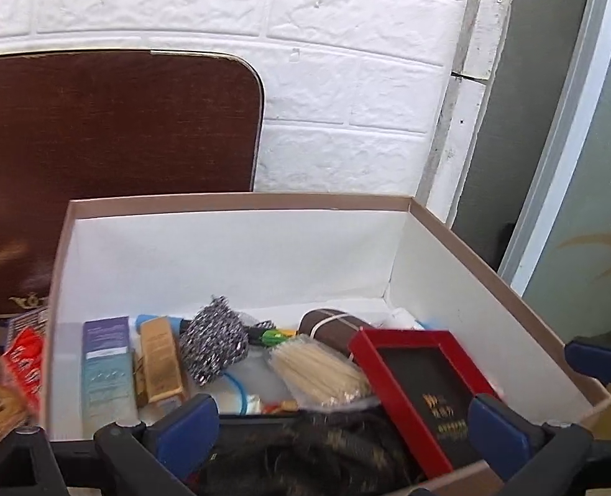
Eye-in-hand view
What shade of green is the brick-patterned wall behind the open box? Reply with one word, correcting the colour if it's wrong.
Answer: White
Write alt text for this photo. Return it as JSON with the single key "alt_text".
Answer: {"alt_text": "An open box holding assorted household items, with dark gripper parts with blue pads in the foreground."}
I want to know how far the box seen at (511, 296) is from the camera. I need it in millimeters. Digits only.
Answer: 315
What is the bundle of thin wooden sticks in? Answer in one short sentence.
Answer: The bundle of sticks is in a clear plastic bag.
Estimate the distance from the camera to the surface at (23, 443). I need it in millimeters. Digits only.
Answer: 82
